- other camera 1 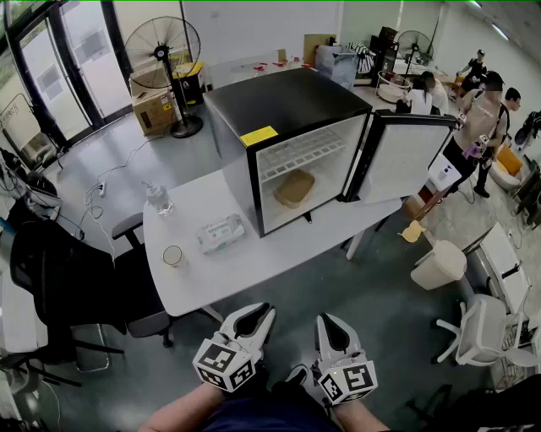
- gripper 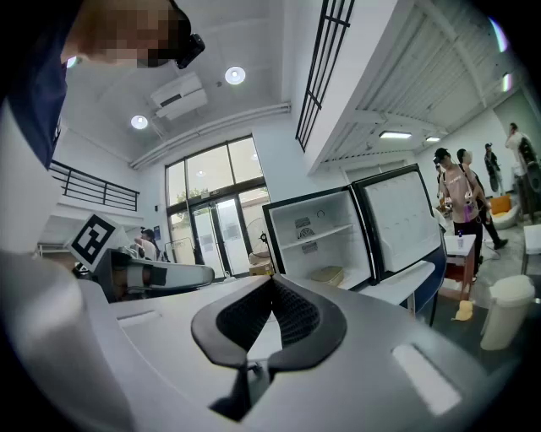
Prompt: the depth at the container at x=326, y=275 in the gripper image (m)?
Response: roughly 0.53 m

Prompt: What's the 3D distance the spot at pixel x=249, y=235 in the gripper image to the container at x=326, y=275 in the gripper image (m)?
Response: roughly 3.19 m

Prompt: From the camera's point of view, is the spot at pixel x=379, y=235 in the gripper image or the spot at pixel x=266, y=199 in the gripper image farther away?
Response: the spot at pixel x=266, y=199 in the gripper image

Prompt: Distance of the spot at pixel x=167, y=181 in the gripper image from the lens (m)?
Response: roughly 3.81 m

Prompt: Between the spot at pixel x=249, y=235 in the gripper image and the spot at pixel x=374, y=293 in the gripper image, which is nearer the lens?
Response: the spot at pixel x=374, y=293 in the gripper image

